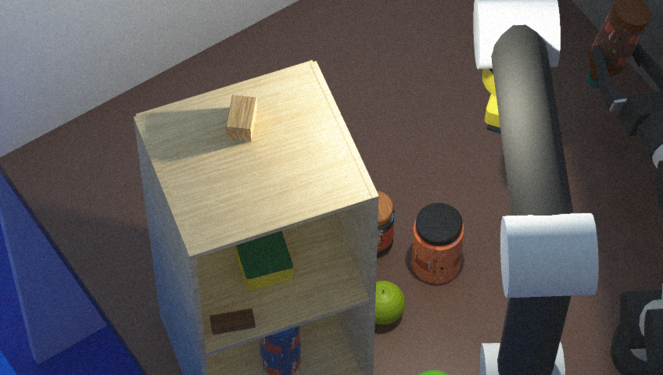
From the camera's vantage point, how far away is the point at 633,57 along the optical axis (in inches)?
136.10

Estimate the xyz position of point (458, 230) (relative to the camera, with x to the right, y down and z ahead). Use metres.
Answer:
(0.189, 0.063, 3.290)

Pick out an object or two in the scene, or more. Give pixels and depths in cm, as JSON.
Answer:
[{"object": "block", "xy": [232, 321], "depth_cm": 302.1}]

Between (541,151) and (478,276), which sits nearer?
(541,151)

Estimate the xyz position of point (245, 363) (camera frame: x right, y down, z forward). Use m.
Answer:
(-0.129, 0.263, 3.300)

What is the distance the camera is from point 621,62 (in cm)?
343.6

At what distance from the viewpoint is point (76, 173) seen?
3.495m

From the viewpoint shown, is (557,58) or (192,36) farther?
(192,36)

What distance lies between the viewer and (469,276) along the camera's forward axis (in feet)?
11.129

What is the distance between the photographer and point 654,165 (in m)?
3.503

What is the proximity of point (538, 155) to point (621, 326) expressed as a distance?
518mm

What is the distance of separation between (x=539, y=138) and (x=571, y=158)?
0.667 metres

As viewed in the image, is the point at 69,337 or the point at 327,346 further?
the point at 69,337

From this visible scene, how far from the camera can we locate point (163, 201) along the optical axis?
9.460 feet

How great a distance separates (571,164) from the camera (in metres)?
3.504

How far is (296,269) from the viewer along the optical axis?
308.7 cm

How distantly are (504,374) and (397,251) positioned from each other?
430 millimetres

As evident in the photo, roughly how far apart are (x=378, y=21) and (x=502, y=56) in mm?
691
